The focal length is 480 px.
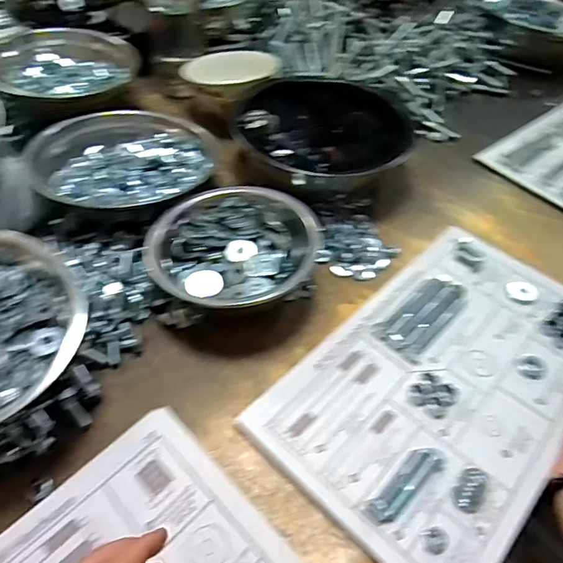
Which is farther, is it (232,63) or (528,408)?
(232,63)

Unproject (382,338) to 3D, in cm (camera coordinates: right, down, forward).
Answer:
(10.5, 6.0, 49.8)

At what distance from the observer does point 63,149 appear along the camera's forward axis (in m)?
0.597

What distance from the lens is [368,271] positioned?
55.9cm

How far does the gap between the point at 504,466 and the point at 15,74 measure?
83.7cm

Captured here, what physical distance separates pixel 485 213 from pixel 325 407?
0.387m

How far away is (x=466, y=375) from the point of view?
18.67 inches

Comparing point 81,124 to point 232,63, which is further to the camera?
point 232,63

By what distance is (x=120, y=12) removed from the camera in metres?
0.994

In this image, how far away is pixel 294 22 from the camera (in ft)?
2.913

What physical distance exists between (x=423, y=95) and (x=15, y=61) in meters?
0.648

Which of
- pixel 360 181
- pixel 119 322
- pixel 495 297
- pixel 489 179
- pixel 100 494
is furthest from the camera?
pixel 489 179

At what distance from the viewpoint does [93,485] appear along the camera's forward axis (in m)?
0.390

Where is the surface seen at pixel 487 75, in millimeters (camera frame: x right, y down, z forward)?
(384, -384, 891)

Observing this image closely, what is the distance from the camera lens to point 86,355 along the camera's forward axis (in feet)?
1.499

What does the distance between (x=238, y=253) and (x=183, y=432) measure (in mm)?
200

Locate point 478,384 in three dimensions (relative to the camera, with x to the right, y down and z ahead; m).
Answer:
(0.193, 0.101, 0.469)

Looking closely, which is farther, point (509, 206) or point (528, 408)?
point (509, 206)

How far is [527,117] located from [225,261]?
0.686m

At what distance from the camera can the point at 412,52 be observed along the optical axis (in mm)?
790

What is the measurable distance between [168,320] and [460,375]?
0.299 metres

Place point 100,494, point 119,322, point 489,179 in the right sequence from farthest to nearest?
point 489,179 → point 119,322 → point 100,494

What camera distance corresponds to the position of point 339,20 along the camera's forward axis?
0.828 metres
